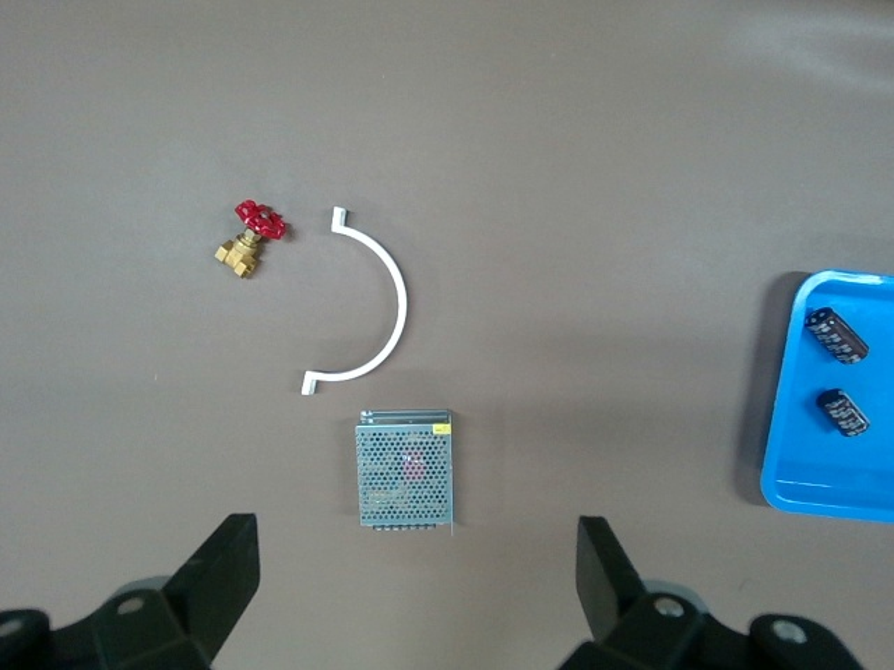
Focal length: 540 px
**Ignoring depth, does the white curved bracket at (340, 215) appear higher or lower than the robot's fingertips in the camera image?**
higher

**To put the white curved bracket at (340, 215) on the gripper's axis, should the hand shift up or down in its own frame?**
up

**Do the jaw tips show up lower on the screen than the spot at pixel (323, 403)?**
yes

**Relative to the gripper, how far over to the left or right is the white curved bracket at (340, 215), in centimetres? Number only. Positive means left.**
+10.4

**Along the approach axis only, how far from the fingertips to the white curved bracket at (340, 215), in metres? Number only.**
0.400

